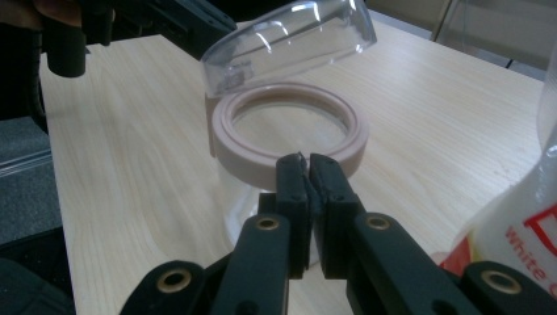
(1) Give me the range from the camera to the point at (x=501, y=13). (in centimetres) Number only.
Solution: 115.8
(2) Which one is deeper in the image, the point at (x=336, y=276) or the point at (x=146, y=42)?
Solution: point at (x=146, y=42)
(3) Checking: how far is the point at (x=250, y=169) from my camera right now? (in centimetres) Number only.
Solution: 12.7
(4) I'd like the distance from the camera to the point at (x=70, y=213). (in centimetres) Number only.
Solution: 20.8
(5) Compute the depth of the point at (x=482, y=118) in camera coordinates. (in centimetres) Number only.
Solution: 33.4
(6) What's the depth to the point at (x=192, y=192)? (in centimetres) Number only.
Solution: 22.9
(7) Measure the point at (x=146, y=42) to the point at (x=192, y=192), straight line. (in centimetres) Number only.
Solution: 34.7
